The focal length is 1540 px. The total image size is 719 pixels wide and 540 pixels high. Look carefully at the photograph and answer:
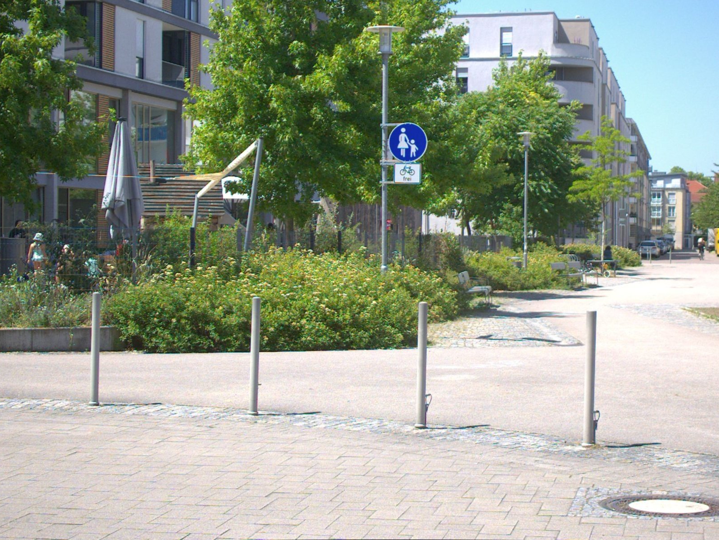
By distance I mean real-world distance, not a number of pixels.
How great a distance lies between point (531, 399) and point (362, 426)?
7.40ft

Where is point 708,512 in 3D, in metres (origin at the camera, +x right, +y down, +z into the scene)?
(1.97, 1.35, 8.64)

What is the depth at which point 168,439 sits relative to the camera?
11397 mm

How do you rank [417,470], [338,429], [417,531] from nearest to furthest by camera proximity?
[417,531] → [417,470] → [338,429]

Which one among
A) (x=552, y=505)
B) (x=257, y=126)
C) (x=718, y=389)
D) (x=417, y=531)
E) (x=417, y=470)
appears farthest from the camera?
(x=257, y=126)

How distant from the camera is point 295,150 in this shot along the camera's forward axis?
96.3ft

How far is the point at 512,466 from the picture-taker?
10.2 meters

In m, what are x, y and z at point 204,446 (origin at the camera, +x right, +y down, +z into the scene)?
(-1.11, 1.25, 11.07)

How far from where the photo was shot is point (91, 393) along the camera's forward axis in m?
14.2

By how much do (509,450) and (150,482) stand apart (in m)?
2.74

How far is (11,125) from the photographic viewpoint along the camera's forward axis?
21501 millimetres

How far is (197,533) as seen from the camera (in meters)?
7.92

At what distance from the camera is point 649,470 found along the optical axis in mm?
10024

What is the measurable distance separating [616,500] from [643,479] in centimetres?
86

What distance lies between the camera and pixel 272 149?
26.9 meters

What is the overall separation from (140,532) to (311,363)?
9.38m

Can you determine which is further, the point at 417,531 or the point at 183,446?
the point at 183,446

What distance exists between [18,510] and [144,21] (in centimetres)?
5080

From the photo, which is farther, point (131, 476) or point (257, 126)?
point (257, 126)

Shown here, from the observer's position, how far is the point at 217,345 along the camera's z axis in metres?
19.9

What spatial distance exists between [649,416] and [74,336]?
8.60 metres

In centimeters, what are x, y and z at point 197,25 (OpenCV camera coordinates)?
(-656, -986, 6261)

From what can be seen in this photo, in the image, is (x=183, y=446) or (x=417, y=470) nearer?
(x=417, y=470)
